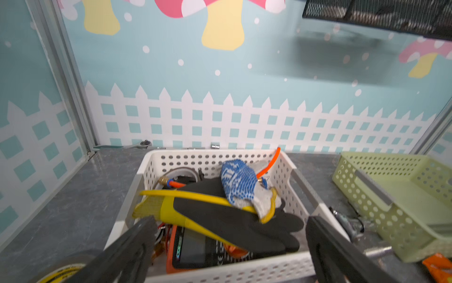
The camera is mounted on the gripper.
Q1. What's the distance to the basket near (289, 266) from the camera position, in centimeters? Digits only.
A1. 20.3

Q2. Camera frame question: should the TCP go up or down to point at the basket near (289, 266)?
A2. down

Q3. Does the basket near (289, 266) appear on the right-hand side relative to the gripper?
A3. yes

